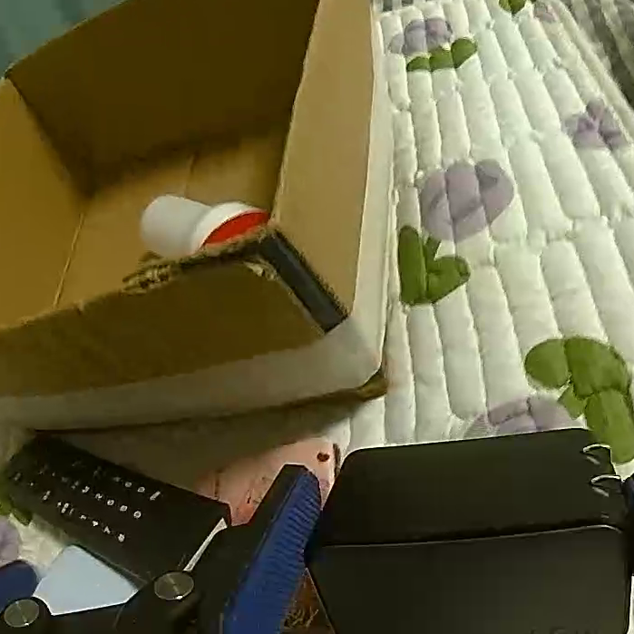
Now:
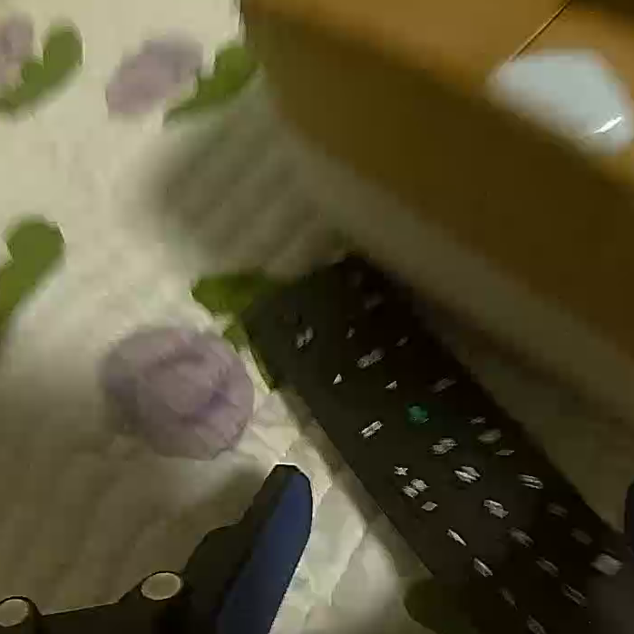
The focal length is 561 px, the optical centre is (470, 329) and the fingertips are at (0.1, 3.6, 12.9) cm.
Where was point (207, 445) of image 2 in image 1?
[5, 566]
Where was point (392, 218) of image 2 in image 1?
[24, 404]
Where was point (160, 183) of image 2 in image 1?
out of view
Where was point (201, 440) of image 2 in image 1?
[2, 565]
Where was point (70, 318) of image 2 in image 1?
out of view
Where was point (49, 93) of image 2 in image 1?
out of view
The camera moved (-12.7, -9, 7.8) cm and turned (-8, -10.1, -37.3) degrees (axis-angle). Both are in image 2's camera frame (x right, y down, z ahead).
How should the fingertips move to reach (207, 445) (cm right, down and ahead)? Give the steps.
Match in image 1: (5, 566)
Lens distortion: too large to triangulate
Depth ≈ 13.7 cm
Right of the camera ≈ -7.1 cm
Down from the camera ≈ 3.1 cm
From the fingertips = (right, down, depth) − fingertips = (-7.1, 3.1, 13.7) − (0.1, 3.6, 12.9) = (-7.2, -0.5, 0.8) cm
Would closing now pinch that exact spot? no
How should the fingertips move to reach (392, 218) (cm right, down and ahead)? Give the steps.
Match in image 1: (24, 404)
Lens distortion: too large to triangulate
Depth ≈ 12.1 cm
Right of the camera = (x − centre x) × depth ÷ focal length = (392 − 470) × 12.1 ÷ 561 = -1.7 cm
Down from the camera = (y − centre y) × depth ÷ focal length = (218 − 329) × 12.1 ÷ 561 = -2.4 cm
From the fingertips = (right, down, depth) − fingertips = (-1.7, -2.4, 12.1) − (0.1, 3.6, 12.9) = (-1.8, -6.0, -0.8) cm
Would closing now pinch that exact spot? no
